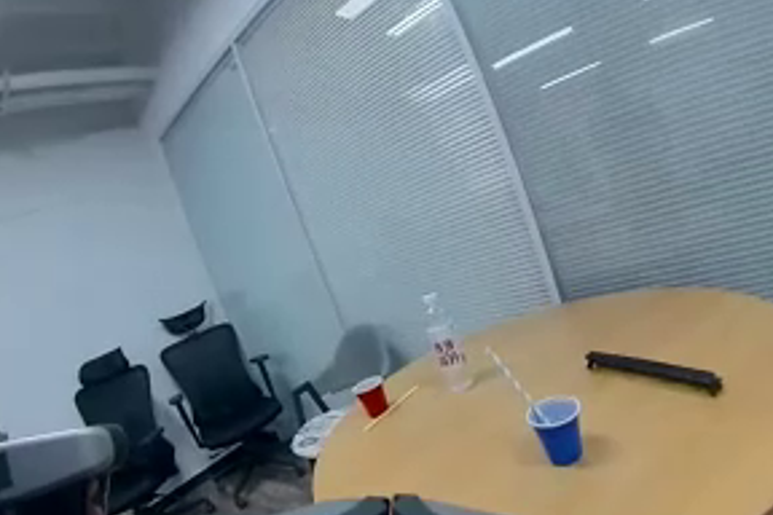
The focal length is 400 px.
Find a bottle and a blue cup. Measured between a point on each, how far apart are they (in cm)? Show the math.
Bottle: at (449, 352), depth ≈ 87.3 cm
Blue cup: at (551, 417), depth ≈ 54.3 cm
Difference across the image ≈ 12.1 cm
Depth difference = 87.3 - 54.3 = 33.0 cm
Straight-line distance = √(difference across the image² + depth difference²) = √(12.1² + 33.0²) = 35.1 cm
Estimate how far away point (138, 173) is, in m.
2.510
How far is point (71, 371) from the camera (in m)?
2.122
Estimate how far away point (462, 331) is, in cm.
164.8
